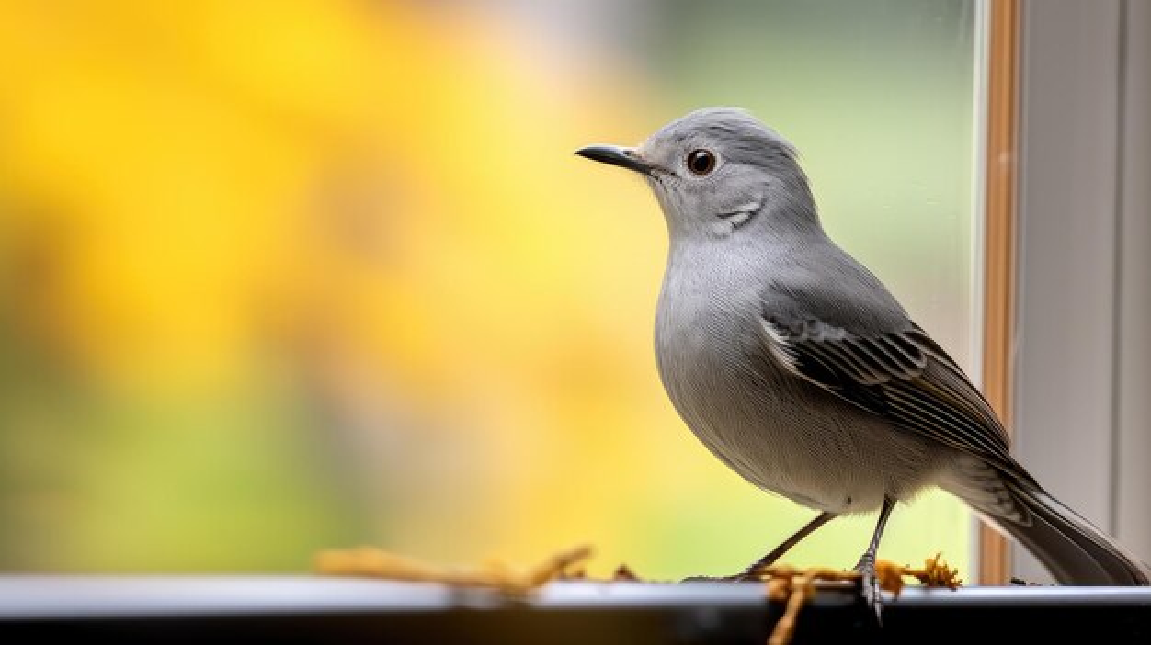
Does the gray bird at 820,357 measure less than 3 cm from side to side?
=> No
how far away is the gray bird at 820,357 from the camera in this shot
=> Approximately 43.3 cm
